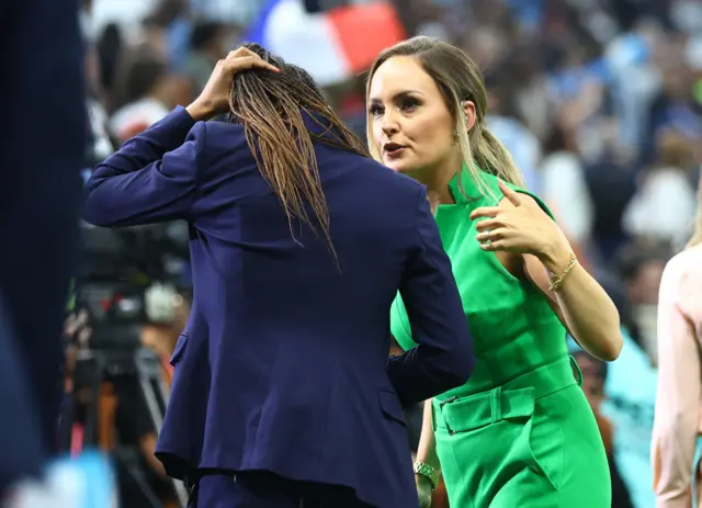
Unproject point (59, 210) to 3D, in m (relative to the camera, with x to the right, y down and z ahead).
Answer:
(-0.35, -0.05, 3.57)

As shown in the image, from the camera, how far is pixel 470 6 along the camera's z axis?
35.0m

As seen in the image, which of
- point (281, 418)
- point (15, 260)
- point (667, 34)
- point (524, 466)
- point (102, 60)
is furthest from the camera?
point (667, 34)

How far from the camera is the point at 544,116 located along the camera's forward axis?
27.8m

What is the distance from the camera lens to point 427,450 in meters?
8.03

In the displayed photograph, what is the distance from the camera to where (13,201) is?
355 centimetres

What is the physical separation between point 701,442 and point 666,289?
0.82 metres

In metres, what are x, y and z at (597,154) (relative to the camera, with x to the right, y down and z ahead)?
(2.39, -0.97, 28.45)

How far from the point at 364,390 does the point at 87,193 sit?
0.82 meters

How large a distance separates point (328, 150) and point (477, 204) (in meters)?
1.41

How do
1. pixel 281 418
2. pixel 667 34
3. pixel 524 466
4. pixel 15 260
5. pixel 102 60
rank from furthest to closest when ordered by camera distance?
1. pixel 667 34
2. pixel 102 60
3. pixel 524 466
4. pixel 281 418
5. pixel 15 260

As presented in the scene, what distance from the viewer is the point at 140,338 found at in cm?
1227

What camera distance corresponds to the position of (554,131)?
23875mm

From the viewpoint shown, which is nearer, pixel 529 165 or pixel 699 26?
pixel 529 165

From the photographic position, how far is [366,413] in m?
5.96

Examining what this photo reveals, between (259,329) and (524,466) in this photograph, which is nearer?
(259,329)

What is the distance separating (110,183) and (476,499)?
1.69 meters

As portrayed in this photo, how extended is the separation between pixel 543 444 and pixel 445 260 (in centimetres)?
113

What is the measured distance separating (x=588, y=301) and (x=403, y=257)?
2.96 feet

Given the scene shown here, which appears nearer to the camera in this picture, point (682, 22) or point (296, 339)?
point (296, 339)

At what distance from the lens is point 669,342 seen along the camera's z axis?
27.3 ft

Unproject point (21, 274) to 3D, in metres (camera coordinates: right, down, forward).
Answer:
(-0.40, 0.03, 3.53)

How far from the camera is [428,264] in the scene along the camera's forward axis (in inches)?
245
